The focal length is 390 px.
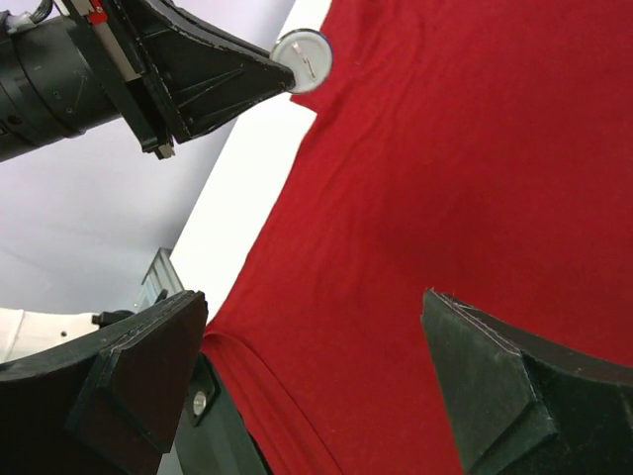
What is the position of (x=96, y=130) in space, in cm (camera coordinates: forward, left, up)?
(64.7, 36.5, 17.8)

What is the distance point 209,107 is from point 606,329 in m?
0.28

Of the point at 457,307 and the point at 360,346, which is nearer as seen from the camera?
the point at 457,307

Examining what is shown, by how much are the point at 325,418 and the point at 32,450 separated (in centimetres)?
33.9

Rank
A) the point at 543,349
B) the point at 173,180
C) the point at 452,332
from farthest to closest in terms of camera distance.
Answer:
the point at 173,180
the point at 452,332
the point at 543,349

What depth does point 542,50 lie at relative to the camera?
1.046 ft

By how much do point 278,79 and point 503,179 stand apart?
193 mm

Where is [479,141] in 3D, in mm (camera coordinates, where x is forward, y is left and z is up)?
(337, -144, 83)

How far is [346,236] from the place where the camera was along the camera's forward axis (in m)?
0.42

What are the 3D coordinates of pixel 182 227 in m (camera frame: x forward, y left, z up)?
(0.805, 0.273, 0.019)

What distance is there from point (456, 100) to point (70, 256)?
2.320 feet

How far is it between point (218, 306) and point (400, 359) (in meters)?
0.32

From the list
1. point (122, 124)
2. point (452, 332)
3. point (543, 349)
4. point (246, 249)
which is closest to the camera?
point (543, 349)

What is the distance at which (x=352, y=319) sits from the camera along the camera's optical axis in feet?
1.25

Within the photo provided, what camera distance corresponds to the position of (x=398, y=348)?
33.4cm

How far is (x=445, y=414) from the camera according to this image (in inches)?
11.35

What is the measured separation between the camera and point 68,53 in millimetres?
197

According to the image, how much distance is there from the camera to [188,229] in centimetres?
73.5

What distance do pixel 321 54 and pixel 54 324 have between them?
0.43 meters

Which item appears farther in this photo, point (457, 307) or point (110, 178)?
point (110, 178)

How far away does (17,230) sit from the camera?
2.155 ft

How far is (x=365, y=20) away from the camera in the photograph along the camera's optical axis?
49.5 centimetres

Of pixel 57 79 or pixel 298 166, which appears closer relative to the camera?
pixel 57 79
